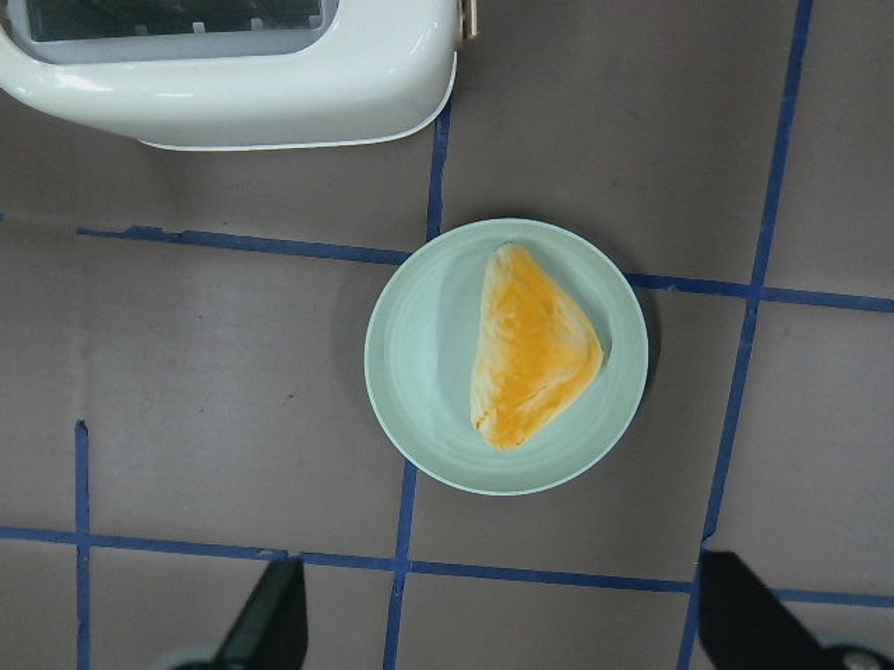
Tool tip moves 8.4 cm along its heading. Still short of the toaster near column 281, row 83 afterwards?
yes

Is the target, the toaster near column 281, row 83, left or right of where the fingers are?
left

